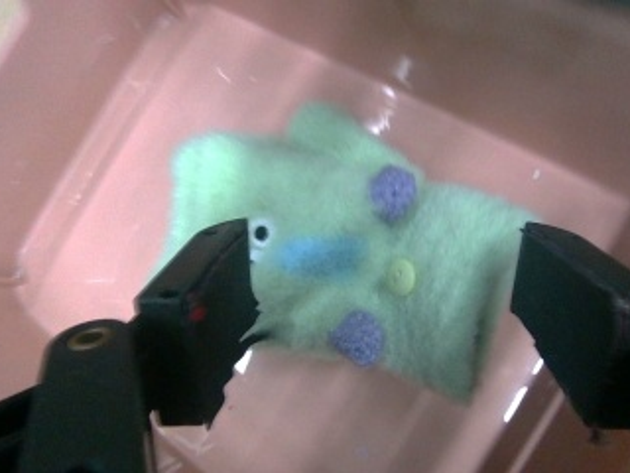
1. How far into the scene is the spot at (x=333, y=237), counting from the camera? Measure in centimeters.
11.2 cm
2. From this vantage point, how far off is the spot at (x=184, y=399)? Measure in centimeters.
7.0 cm
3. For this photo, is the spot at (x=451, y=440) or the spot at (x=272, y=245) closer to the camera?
the spot at (x=272, y=245)
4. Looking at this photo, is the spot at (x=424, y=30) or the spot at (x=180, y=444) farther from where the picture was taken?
the spot at (x=180, y=444)
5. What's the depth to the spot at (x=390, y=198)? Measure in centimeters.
11.1 cm
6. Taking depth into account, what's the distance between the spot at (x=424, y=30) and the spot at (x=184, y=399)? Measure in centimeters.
12.3 cm
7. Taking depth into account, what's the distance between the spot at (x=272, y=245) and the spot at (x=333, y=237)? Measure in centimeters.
1.8 cm
